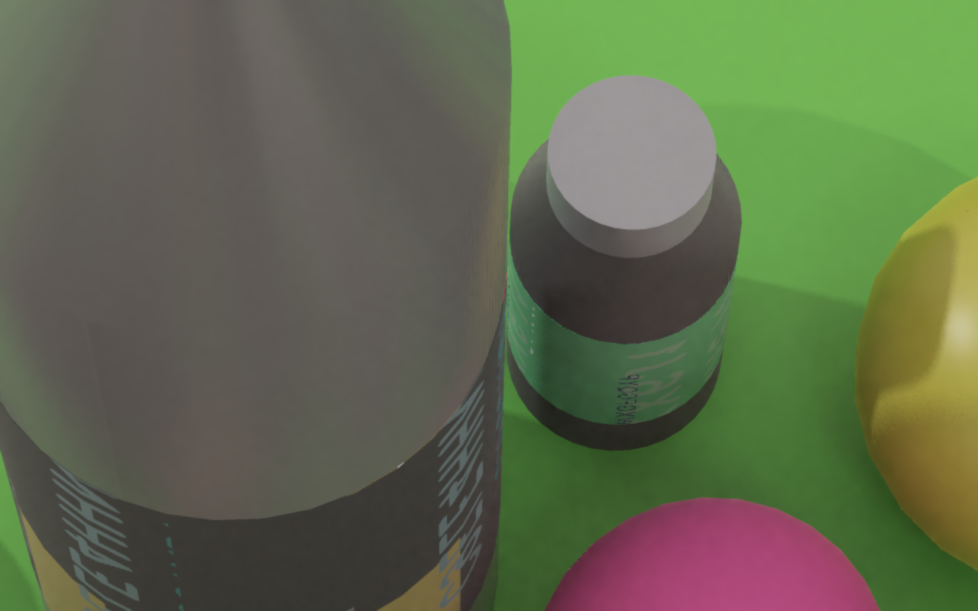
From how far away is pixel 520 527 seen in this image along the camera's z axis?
871 millimetres

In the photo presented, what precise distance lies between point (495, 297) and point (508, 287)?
5.79 inches

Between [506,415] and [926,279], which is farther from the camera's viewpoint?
[506,415]

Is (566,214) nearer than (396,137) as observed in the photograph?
No

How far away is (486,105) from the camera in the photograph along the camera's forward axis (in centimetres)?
64.4

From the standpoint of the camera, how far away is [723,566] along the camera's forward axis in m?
0.800

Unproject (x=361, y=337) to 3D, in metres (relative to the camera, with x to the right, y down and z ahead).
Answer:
(-0.019, 0.005, 0.651)

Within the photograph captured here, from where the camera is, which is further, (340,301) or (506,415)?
(506,415)

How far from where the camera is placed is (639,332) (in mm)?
819

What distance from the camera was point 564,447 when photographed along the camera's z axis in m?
0.877

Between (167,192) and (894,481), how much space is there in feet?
0.824

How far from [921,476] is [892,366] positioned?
21mm

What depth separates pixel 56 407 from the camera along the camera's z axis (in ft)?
2.238

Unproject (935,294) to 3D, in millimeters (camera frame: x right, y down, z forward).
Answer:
(81, -2, 818)

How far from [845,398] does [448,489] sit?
0.519 feet

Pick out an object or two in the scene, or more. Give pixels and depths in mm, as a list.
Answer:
- bottle (621,266): 805 mm

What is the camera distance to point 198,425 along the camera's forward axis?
667 mm

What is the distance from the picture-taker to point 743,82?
907mm
